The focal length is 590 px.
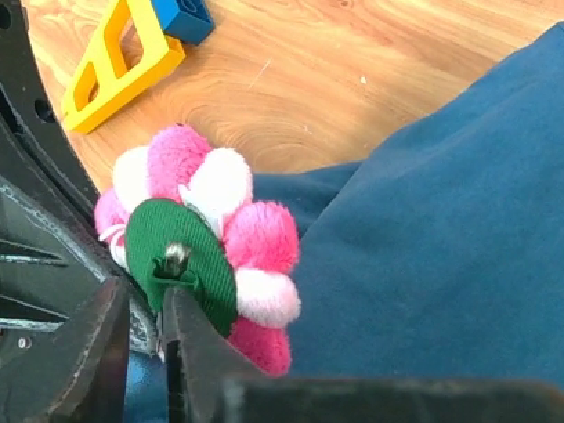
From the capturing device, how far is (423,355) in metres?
0.179

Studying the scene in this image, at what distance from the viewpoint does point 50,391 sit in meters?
0.076

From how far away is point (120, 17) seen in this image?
1.430 ft

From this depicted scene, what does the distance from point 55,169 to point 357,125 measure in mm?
193

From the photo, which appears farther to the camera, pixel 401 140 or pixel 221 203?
pixel 401 140

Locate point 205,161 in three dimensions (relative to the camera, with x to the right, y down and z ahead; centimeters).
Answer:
(-1.8, -1.2, 13.9)

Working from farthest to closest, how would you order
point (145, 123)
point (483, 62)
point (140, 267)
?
point (145, 123)
point (483, 62)
point (140, 267)

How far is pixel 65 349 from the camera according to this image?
9.2cm

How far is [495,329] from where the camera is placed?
0.179 m

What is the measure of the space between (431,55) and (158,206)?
0.211 meters

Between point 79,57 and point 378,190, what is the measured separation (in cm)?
37.0

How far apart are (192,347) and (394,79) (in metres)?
0.253

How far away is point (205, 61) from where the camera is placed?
0.402 metres

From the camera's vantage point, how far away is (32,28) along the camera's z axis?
21.45 inches

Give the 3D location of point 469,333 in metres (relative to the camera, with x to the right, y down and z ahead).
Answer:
(0.052, 0.035, 0.180)

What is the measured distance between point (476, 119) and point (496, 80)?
0.025 m

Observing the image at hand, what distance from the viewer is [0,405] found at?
0.067 metres

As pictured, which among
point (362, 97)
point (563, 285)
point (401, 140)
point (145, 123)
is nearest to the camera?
point (563, 285)

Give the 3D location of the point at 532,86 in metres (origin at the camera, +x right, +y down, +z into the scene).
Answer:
(0.081, -0.041, 0.216)

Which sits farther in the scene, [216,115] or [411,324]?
[216,115]

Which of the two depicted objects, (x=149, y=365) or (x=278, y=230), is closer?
(x=278, y=230)

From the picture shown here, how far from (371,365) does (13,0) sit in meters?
0.157

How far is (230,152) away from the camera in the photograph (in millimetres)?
138
